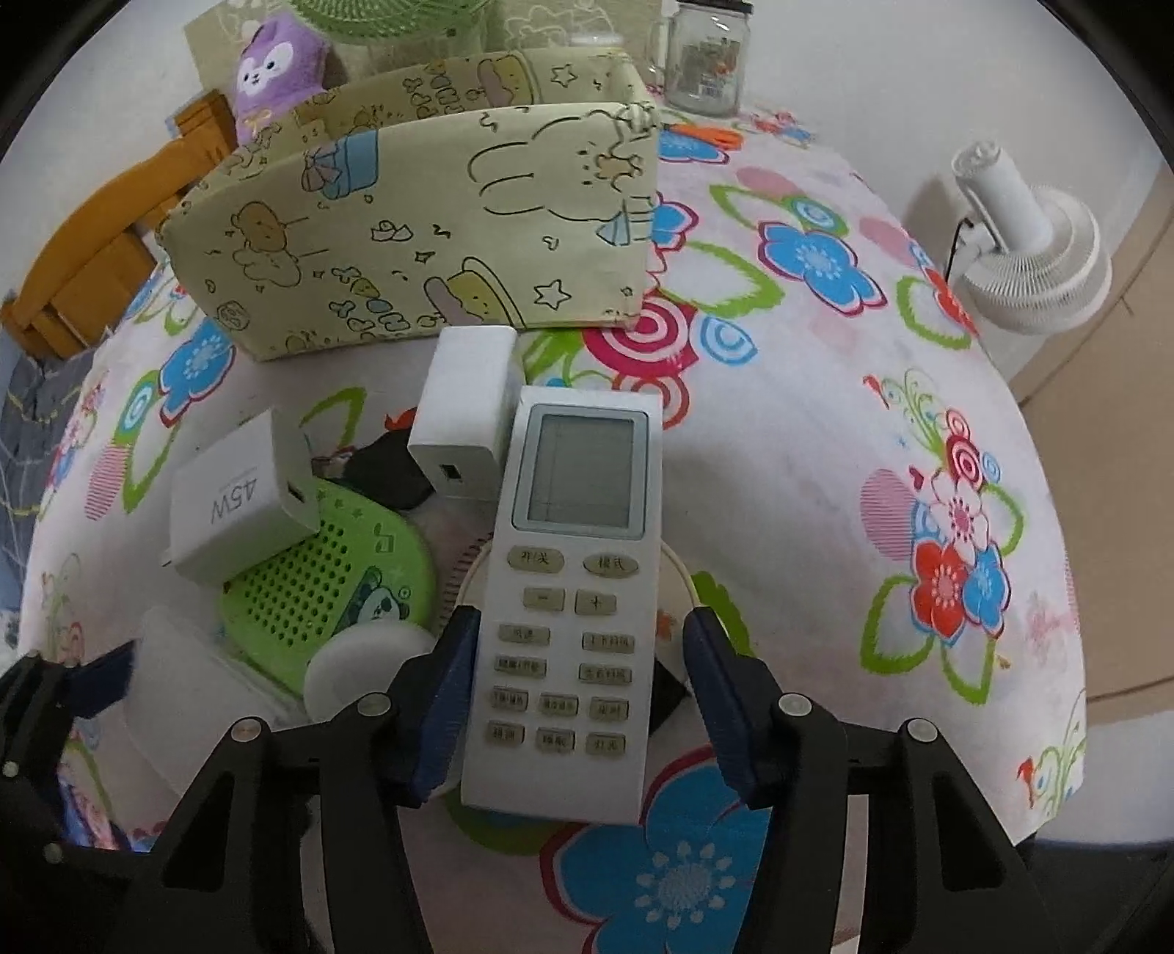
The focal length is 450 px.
What gripper opening do I need for the white remote in m? 0.04
So how far away from us is the white remote in this picture in m? 0.11
what is distance of the yellow fabric bin to the camera
Report lengths in m. 0.12
